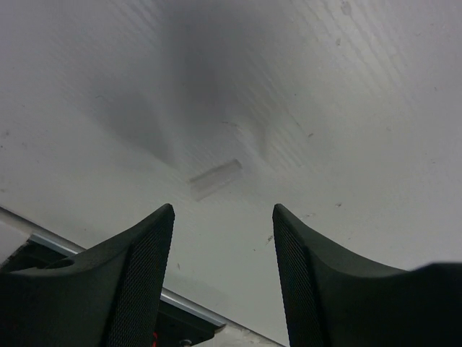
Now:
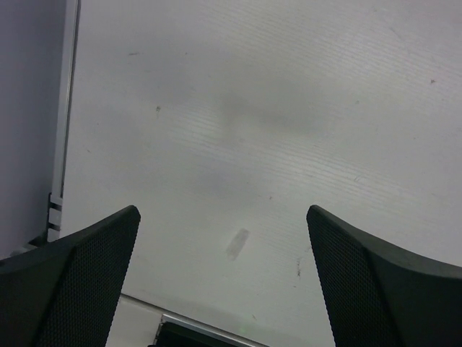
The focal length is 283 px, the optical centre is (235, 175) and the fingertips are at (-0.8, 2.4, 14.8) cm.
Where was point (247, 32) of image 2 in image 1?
out of view
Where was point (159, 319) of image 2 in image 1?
[25, 239]
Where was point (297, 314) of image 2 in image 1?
[235, 275]
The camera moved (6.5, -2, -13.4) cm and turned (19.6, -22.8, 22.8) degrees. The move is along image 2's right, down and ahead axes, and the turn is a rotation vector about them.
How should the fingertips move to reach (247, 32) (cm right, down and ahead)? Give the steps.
Match in image 1: out of view, so can't triangulate
Estimated depth ~ 21.8 cm
Right of the camera ~ 0.9 cm
Down from the camera ~ -11.2 cm
From the fingertips = (right, down, depth) - fingertips = (0.9, -11.2, 21.8) - (-0.8, 2.4, 14.8) = (1.7, -13.6, 7.0) cm
Is that point where the fingertips would close? no
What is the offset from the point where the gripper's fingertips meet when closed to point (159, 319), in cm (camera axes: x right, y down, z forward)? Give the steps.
Match in image 1: (25, 239)
Lens distortion: small
With the camera's turn undone = (25, 239) rotated by (-19.6, 22.8, -22.8) degrees = (200, 389)
Parallax in y = 389 - 319 = 70 px
Pixels from centre = 389 - 175 = 214 px
Depth = (focal length * move down - pixels from centre * move ahead) / parallax = (283 * (-2) - 214 * (-13.4)) / 70 = (-566 - (-2867.6)) / 70 = 2301.6 / 70 = 32.9 cm
Right of the camera ~ -8.9 cm
Down from the camera ~ 16.9 cm
From the fingertips = (right, down, depth) - fingertips = (-8.9, 16.9, 32.9) - (-0.8, 2.4, 14.8) = (-8.1, 14.5, 18.1) cm
Is that point where the fingertips would close? no
